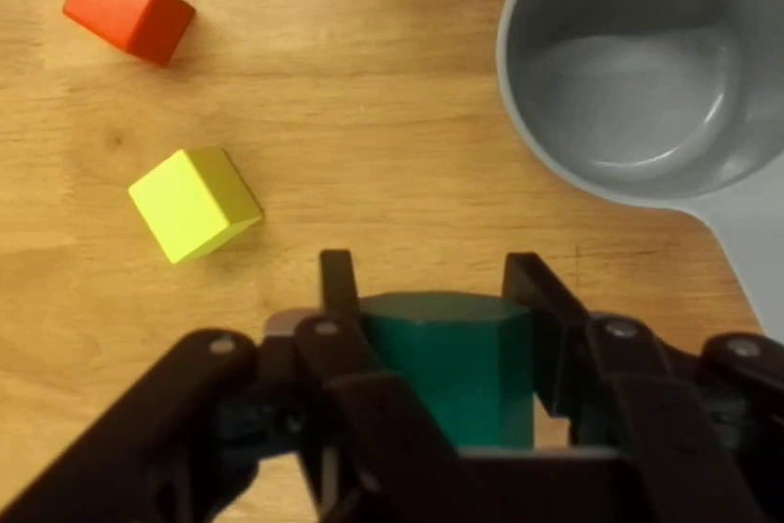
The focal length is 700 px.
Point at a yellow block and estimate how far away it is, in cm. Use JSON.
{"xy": [191, 206], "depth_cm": 25.5}
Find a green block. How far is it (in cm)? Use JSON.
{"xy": [465, 377], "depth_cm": 13.8}
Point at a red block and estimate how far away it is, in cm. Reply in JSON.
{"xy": [129, 8], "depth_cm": 25.5}
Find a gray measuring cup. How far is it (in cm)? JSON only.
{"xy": [669, 91], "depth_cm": 23.9}
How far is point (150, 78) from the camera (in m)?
0.29
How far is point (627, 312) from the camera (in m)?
0.24
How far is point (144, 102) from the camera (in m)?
0.29
